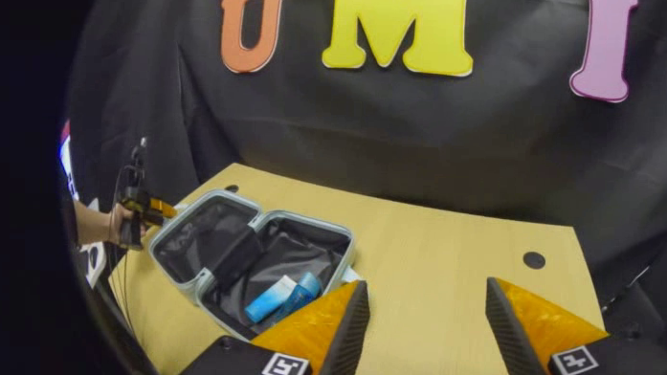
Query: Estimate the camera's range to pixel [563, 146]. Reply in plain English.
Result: Around 0.541m.
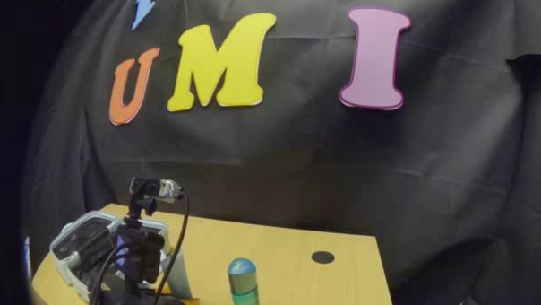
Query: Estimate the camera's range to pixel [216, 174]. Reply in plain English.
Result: Around 0.856m.
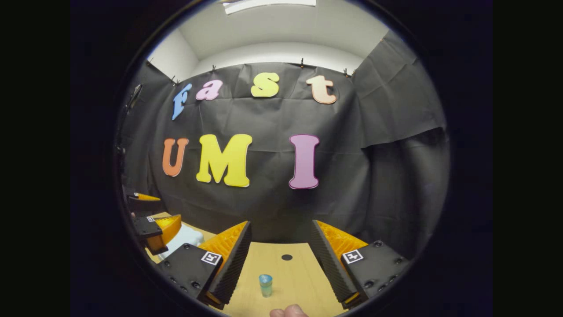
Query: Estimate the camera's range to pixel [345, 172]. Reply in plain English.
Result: Around 0.742m.
